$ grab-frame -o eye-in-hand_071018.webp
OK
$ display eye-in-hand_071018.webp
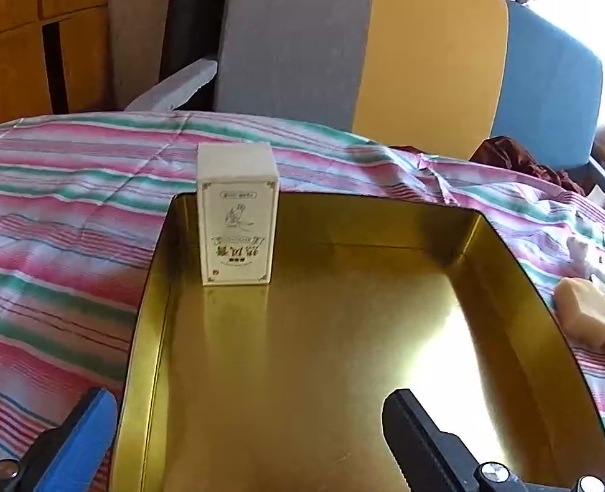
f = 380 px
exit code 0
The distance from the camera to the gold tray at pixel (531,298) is 25.7 centimeters.
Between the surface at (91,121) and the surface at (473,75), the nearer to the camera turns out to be the surface at (91,121).
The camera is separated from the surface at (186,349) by 23.6 centimeters.
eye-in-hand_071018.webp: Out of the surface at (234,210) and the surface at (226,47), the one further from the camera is the surface at (226,47).
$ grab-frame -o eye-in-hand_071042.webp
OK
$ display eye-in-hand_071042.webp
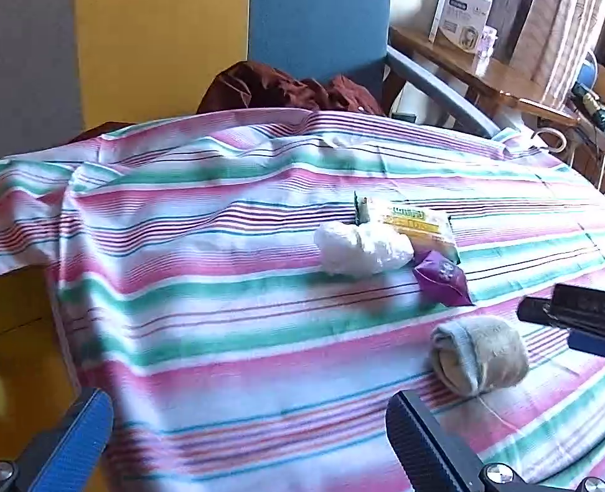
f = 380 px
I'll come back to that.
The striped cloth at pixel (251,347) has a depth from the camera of 23.9 centimeters.
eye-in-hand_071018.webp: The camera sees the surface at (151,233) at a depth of 32.7 centimeters.
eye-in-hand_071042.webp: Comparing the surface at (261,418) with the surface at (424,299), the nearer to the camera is the surface at (261,418).
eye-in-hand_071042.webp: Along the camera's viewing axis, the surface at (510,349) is 23.5 centimeters out.
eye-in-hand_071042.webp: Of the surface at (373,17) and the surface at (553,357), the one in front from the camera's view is the surface at (553,357).
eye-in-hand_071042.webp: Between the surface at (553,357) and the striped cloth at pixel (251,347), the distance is 28.0 centimeters.
